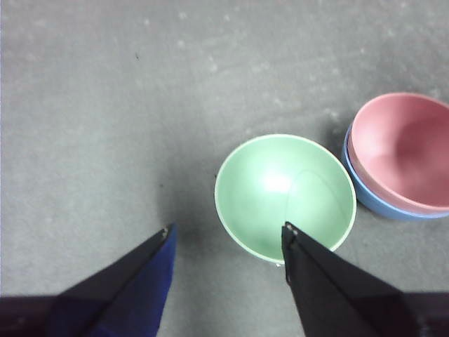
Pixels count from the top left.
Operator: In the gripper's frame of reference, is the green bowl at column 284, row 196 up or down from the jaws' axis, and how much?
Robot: Down 10.5 centimeters
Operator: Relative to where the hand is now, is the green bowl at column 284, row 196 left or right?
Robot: Right
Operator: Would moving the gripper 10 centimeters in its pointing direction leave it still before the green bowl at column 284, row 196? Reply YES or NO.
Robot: YES
